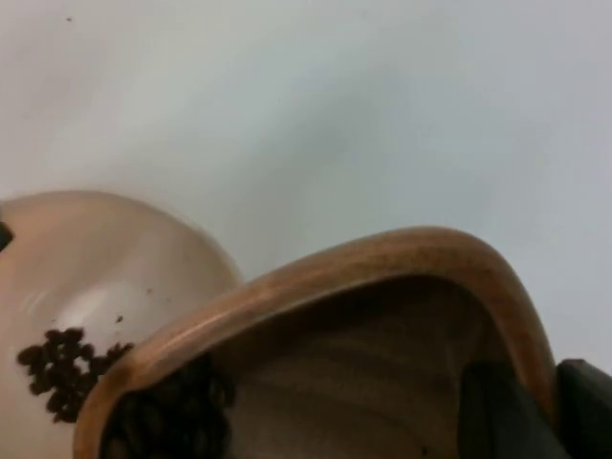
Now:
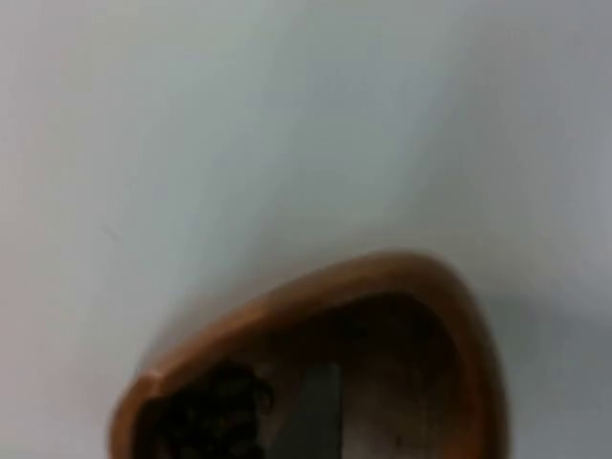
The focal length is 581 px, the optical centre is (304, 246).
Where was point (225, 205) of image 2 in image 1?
[380, 227]
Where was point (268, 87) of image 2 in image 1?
[415, 187]
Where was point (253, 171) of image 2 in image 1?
[397, 218]
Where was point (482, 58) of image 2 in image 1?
[501, 212]
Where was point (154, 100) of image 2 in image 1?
[367, 173]
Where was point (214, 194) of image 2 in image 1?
[377, 221]
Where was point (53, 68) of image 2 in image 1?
[330, 141]
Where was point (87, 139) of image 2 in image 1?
[333, 176]
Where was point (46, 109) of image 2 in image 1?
[320, 157]
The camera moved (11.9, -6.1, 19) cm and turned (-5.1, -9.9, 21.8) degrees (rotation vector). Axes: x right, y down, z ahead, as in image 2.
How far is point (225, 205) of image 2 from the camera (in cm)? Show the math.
In image 1: (380, 227)
Lens distortion: small
With the camera's turn undone = (380, 227) rotated by (5.1, 9.9, -21.8) degrees = (461, 127)
Shift in x = 461 - 225 = 236 px
Pixels from centre = 461 - 304 = 157 px
Depth = (focal length * move right - pixels from centre * move ahead) / shift = (581 * 11.9 - 157 * 19) / 236 = (6913.9 - 2983) / 236 = 3930.9 / 236 = 16.7 cm
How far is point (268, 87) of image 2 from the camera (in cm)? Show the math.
In image 1: (415, 187)
Lens distortion: small
With the camera's turn undone = (415, 187) rotated by (5.1, 9.9, -21.8) degrees = (481, 72)
Shift in x = 481 - 268 = 213 px
Pixels from centre = 481 - 304 = 177 px
Depth = (focal length * move right - pixels from centre * move ahead) / shift = (581 * 11.9 - 177 * 19) / 213 = (6913.9 - 3363) / 213 = 3550.9 / 213 = 16.7 cm
